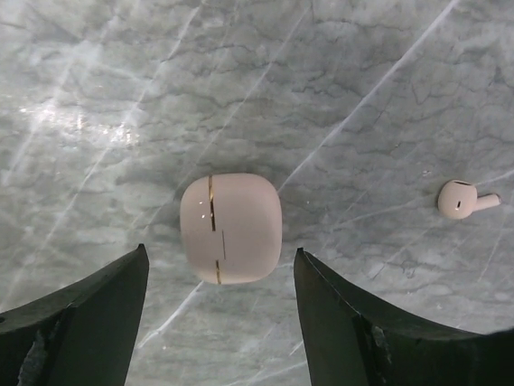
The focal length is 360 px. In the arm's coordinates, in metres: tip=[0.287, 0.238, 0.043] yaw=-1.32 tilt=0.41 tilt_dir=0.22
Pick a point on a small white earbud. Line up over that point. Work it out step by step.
Small white earbud: pixel (458, 201)
Going straight down, the gripper lands at: (219, 251)
Gap right in the image ≈ 0.109 m
Gap up in the image ≈ 0.016 m
Image right, in the arm's axes = (cos(yaw), sin(yaw)) = (cos(-1.32), sin(-1.32)) = (0.248, -0.969)
Image up, in the arm's axes = (-sin(yaw), cos(yaw)) = (0.969, 0.248)
Move = gap right * image right + gap up * image up = 0.109 * (0.248, -0.969) + 0.016 * (0.969, 0.248) = (0.043, -0.102) m
Target = tip + move = (0.287, 0.238) + (0.043, -0.102) = (0.330, 0.136) m
Distance to move = sqrt(0.043^2 + (-0.102)^2) = 0.111 m
Lined up before moving (within 0.02 m)? 0.111 >= 0.02, so no
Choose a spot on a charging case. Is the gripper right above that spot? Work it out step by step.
Charging case: pixel (231, 230)
Going straight down, the gripper lands at: (219, 251)
Gap right in the image ≈ 0.006 m
Gap up in the image ≈ 0.011 m
Image right, in the arm's axes = (cos(yaw), sin(yaw)) = (cos(-1.32), sin(-1.32)) = (0.248, -0.969)
Image up, in the arm's axes = (-sin(yaw), cos(yaw)) = (0.969, 0.248)
Move = gap right * image right + gap up * image up = 0.006 * (0.248, -0.969) + 0.011 * (0.969, 0.248) = (0.012, -0.003) m
Target = tip + move = (0.287, 0.238) + (0.012, -0.003) = (0.299, 0.235) m
Distance to move = sqrt(0.012^2 + (-0.003)^2) = 0.012 m
Lined up (within 0.02 m)? 0.012 < 0.02, so yes
